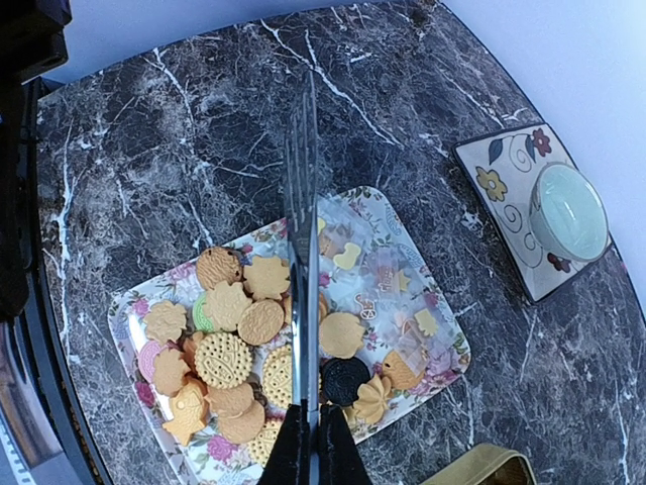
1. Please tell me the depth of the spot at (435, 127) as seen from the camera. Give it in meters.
About 0.404 m.
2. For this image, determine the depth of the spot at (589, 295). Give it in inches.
14.0 in, roughly.
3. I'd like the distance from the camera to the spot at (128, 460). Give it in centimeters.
It's roughly 24.8 cm from the lens.
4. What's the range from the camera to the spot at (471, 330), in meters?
Its depth is about 0.325 m.
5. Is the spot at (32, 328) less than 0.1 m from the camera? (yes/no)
No.
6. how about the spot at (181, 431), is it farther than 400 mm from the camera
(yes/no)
No.
